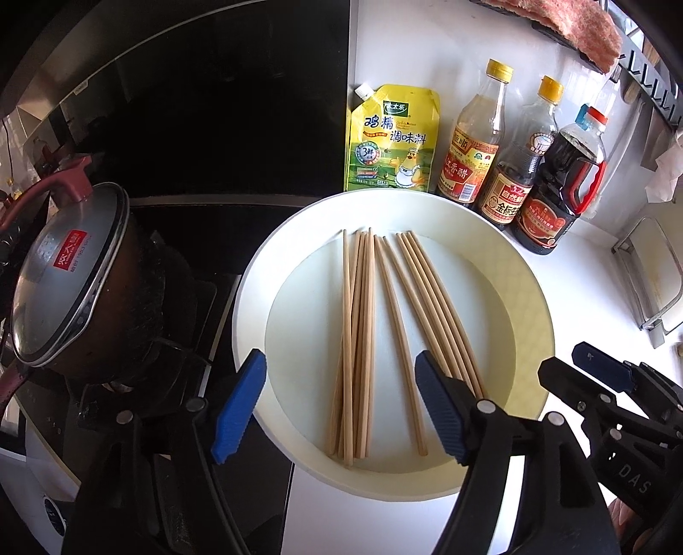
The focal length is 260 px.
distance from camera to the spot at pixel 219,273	30.3 centimeters
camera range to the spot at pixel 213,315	27.0 centimeters
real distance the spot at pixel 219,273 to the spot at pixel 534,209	45.4 centimeters
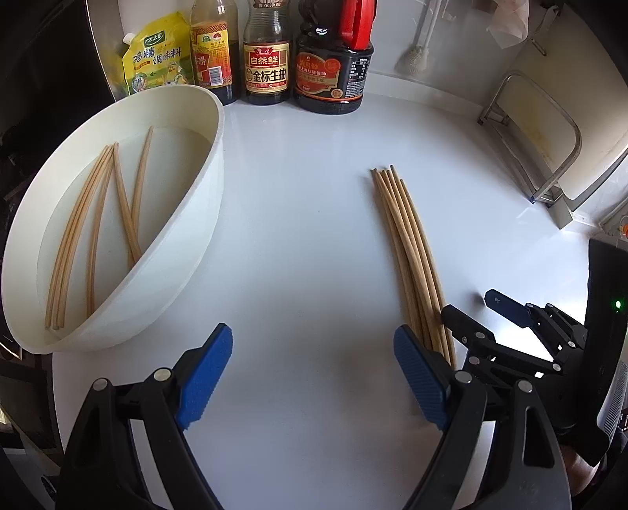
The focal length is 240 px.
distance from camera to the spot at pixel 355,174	23.9 centimeters
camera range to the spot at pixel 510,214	24.9 centimeters
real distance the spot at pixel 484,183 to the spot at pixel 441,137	9.8 centimeters
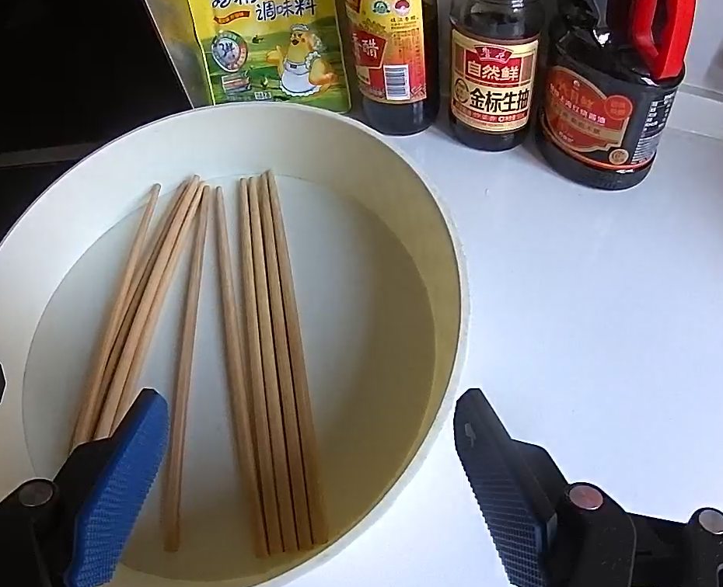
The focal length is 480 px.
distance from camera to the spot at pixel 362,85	34.1 centimeters
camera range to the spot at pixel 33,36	29.5 centimeters
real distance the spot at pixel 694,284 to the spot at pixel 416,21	26.0 centimeters
